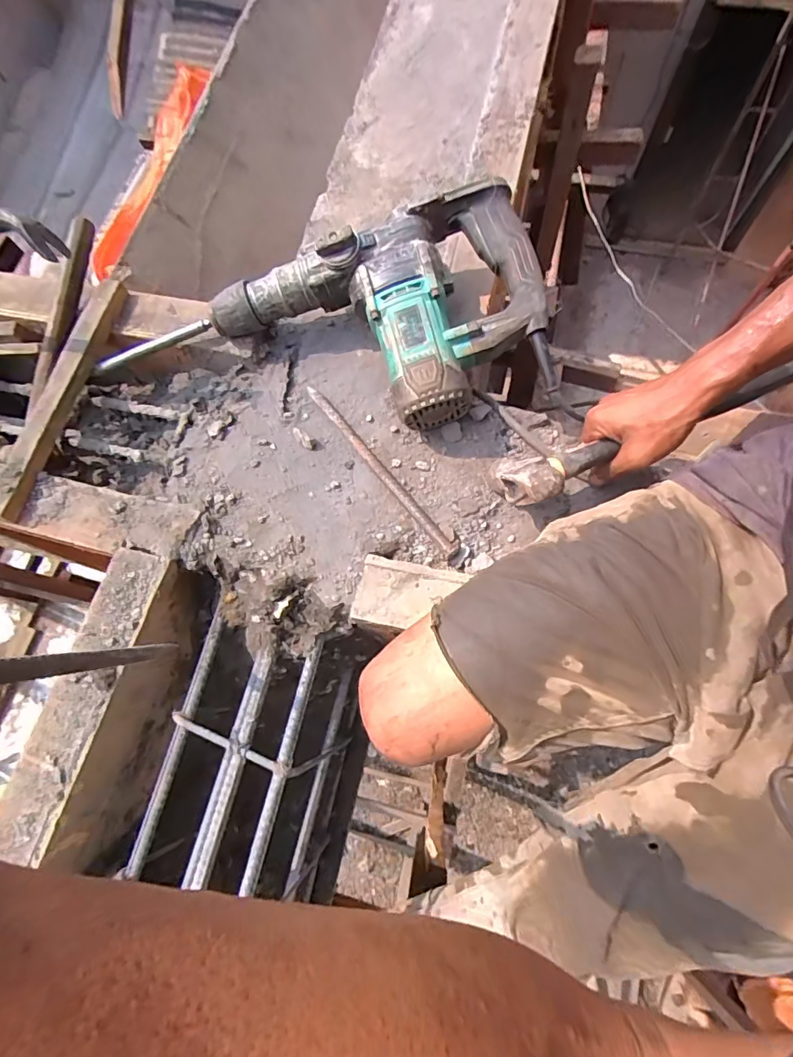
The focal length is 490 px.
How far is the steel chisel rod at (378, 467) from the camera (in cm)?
56.0
